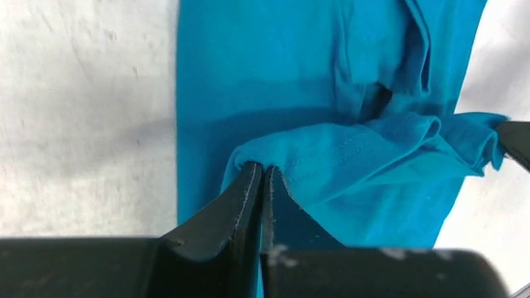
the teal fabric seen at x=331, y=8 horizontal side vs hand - Right.
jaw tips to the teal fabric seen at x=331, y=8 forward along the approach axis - 10 centimeters.
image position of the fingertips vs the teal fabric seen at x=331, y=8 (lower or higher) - Lower.
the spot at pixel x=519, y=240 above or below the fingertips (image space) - Below.
